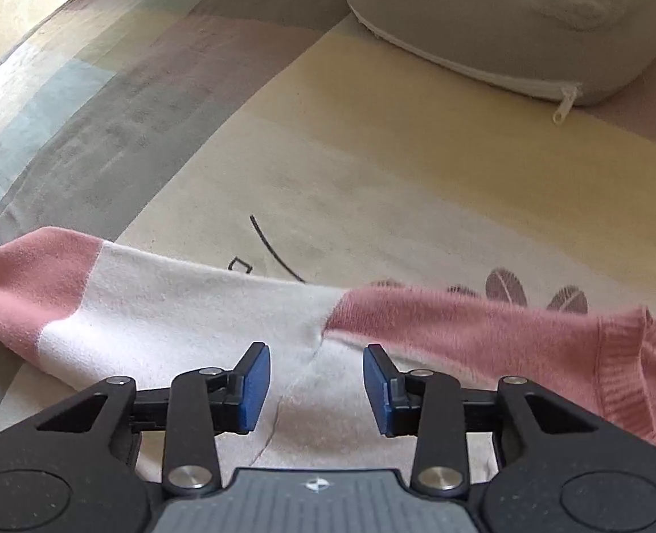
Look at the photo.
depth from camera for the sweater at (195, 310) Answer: ~9 inches
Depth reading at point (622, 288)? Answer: ~8 inches
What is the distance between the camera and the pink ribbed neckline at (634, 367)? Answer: ~7 inches
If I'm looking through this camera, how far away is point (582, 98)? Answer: ~10 inches
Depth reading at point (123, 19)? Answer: ~21 inches
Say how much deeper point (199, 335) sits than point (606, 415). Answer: ~2 inches
